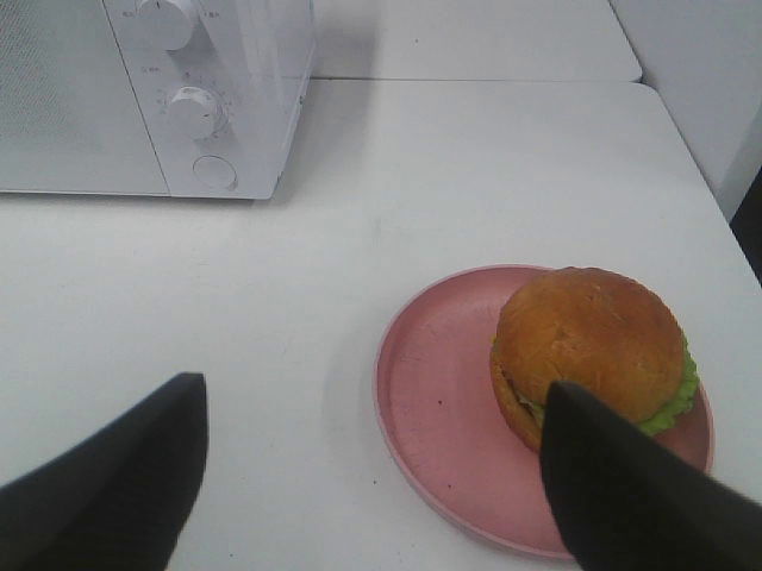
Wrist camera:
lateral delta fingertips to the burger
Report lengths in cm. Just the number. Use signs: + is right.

+11.3

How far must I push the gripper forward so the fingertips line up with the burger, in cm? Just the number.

17.4

